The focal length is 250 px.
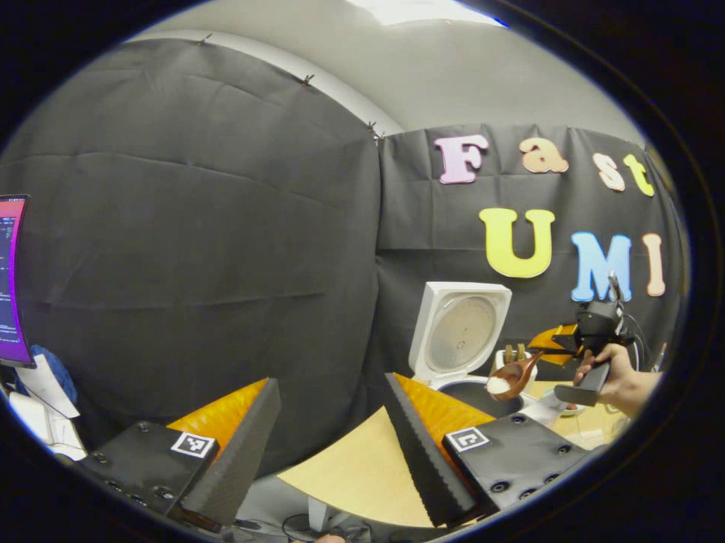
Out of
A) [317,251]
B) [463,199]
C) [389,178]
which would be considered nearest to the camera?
[317,251]

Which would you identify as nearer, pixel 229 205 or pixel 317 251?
pixel 229 205

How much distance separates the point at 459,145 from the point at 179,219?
1457 millimetres

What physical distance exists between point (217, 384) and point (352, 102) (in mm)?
3254

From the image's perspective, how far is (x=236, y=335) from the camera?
67.3 centimetres

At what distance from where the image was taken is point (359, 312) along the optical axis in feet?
4.069

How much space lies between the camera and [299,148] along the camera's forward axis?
89.2cm

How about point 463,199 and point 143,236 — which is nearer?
point 143,236

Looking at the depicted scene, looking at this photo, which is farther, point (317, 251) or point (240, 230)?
point (317, 251)

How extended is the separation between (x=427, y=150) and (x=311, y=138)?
29.26 inches

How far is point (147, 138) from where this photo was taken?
0.356 metres

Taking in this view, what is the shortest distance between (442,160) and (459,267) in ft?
2.381

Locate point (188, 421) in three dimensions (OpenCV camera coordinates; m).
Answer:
(-0.077, 0.081, 0.069)

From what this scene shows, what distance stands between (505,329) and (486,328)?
482mm

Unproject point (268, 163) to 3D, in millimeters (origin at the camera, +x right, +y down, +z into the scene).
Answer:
(-329, -460, 756)

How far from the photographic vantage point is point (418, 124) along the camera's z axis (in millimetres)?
2958

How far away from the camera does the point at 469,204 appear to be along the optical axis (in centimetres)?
111.1

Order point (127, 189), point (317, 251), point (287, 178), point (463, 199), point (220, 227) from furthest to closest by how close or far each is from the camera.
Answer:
point (463, 199)
point (317, 251)
point (287, 178)
point (220, 227)
point (127, 189)

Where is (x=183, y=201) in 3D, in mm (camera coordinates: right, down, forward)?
(-479, -226, 502)

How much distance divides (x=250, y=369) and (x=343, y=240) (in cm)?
77.2

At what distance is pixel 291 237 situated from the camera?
878 millimetres

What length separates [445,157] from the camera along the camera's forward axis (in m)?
1.224

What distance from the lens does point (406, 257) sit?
1269 mm
